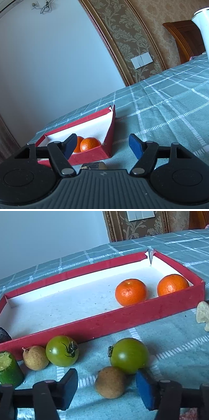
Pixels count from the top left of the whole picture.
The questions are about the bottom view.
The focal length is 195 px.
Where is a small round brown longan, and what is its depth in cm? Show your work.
Pixel: (110, 382)
Edges: (106, 398), (116, 367)
Size in pixels = √((116 − 106)² + (398 − 367)²) = 33 px
Real size ≈ 2.7 cm
Depth = focal length × real size / size in pixels = 195 × 2.7 / 33 = 16.0 cm
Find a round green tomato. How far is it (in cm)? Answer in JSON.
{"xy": [129, 355], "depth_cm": 16.3}
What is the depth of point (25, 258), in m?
0.805
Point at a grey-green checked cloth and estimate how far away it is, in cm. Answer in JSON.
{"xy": [178, 340], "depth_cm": 19.9}
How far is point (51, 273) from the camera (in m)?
0.517
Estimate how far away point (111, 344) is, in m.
0.219
